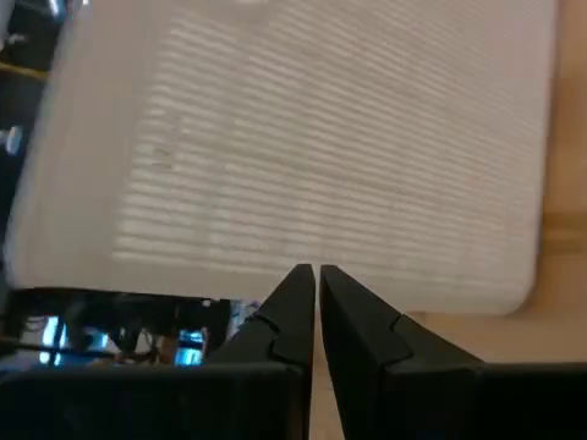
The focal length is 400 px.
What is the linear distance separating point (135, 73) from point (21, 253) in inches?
2.44

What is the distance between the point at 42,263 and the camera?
4.36 inches

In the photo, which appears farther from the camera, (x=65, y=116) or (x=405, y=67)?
(x=405, y=67)

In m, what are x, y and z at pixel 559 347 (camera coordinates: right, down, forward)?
(0.126, 0.060, 0.189)

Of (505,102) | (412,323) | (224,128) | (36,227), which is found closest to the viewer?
(412,323)

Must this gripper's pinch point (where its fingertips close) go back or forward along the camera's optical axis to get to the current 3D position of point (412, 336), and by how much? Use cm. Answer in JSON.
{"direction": "back", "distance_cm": 4.3}

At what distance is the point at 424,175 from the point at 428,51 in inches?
2.22

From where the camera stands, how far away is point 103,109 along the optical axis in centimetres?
11.7

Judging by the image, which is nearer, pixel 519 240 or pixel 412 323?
pixel 412 323

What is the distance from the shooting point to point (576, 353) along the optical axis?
0.597ft

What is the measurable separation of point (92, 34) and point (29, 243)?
0.206 ft

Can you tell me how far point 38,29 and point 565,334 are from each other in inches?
147.04

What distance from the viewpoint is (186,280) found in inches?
5.20

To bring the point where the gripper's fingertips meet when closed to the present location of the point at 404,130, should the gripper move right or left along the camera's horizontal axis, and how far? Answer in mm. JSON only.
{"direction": "right", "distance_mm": 39}

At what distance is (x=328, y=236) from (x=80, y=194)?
8.7cm

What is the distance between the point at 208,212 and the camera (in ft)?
0.436

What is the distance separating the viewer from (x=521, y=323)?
210mm

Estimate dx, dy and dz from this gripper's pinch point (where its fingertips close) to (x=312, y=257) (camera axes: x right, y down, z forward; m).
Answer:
(-0.001, -0.004, 0.044)

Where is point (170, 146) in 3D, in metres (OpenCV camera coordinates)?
(-0.039, -0.024, 0.127)

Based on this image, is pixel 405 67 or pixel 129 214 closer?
pixel 129 214

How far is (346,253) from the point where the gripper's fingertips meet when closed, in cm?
5.2

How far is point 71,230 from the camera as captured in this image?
0.374ft

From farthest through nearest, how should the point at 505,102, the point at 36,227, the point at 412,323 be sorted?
the point at 505,102
the point at 36,227
the point at 412,323

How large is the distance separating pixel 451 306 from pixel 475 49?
0.408 ft

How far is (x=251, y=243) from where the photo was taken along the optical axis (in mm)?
141

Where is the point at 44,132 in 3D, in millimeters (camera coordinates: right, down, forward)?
(-70, -24, 109)

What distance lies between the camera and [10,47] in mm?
2908
